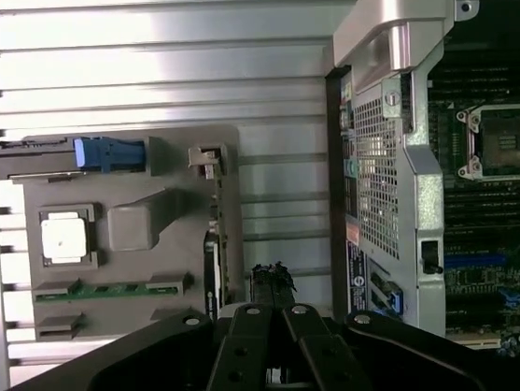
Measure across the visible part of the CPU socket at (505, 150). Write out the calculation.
Physical size ≈ 7.4 cm
Edges: (504, 105), (507, 180)
Size in pixels = √((507 - 504)² + (180 - 105)²) = 75 px
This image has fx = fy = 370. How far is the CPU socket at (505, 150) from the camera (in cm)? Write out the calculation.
Distance from the camera = focal length × physical size / size in pixels = 370 × 7.4 / 75 = 36.5 cm
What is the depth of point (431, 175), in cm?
21.1
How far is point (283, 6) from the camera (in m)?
0.371
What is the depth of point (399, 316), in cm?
24.1
